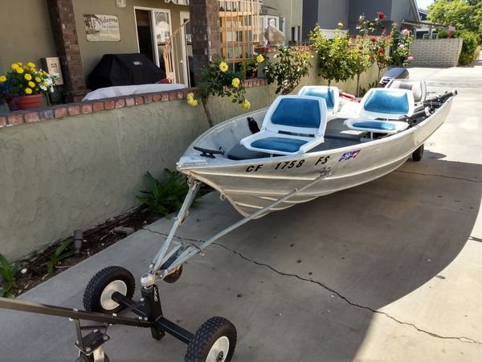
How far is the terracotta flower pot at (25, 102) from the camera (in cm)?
375.6
